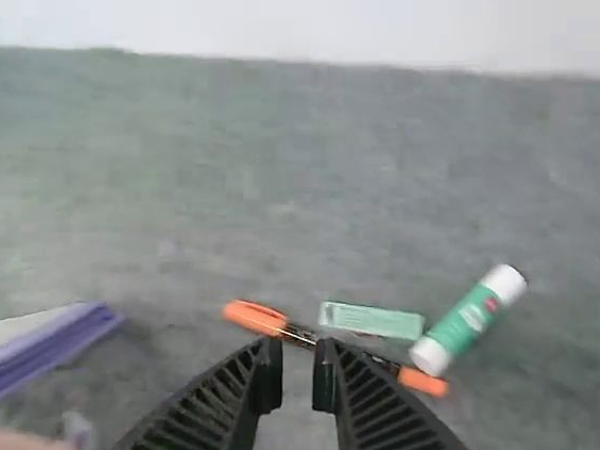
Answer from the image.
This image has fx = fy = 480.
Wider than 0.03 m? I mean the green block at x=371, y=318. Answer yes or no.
no
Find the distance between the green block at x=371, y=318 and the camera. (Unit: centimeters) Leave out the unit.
29.4
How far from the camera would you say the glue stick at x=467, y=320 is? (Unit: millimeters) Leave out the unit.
283
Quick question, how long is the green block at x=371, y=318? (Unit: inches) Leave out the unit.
2.6
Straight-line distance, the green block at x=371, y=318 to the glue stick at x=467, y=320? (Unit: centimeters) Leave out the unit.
5.6
